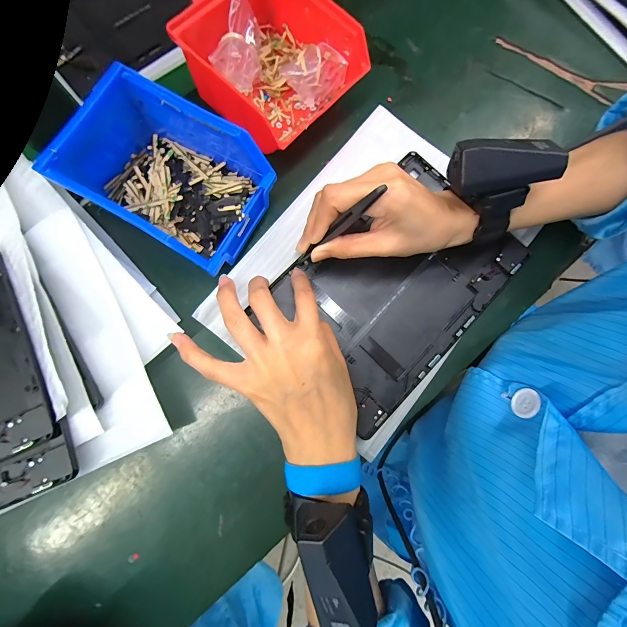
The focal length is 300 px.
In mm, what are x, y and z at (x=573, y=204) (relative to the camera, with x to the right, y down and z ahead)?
(208, -87, 242)

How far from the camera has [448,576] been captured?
16.8 cm

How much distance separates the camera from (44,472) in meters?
0.21

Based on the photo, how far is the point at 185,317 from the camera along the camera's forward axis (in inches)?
10.83

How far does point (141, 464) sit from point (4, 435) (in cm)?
9.5

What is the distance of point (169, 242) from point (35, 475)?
0.629ft

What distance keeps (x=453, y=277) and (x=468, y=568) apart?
0.22 meters

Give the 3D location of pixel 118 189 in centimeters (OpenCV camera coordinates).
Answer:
(-17.9, -11.3, 27.7)

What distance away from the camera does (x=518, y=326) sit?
0.913 feet

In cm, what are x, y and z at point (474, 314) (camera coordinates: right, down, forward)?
(15.0, 0.1, 28.1)

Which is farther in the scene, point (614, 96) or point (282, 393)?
point (614, 96)

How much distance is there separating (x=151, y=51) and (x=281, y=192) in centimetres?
22.1

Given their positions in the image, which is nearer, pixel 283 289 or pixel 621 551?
pixel 621 551

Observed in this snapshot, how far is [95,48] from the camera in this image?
1.073 ft

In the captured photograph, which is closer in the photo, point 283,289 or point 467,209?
point 467,209

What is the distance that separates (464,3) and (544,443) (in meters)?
0.46

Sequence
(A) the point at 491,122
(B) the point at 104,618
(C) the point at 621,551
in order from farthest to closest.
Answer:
(A) the point at 491,122 → (B) the point at 104,618 → (C) the point at 621,551

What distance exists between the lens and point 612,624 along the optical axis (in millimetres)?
110

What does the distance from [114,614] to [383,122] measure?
497 mm

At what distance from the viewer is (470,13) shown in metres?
0.34

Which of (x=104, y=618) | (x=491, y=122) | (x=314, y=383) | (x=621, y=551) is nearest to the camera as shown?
(x=621, y=551)

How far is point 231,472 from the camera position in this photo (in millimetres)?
256

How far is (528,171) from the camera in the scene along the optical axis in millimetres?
207
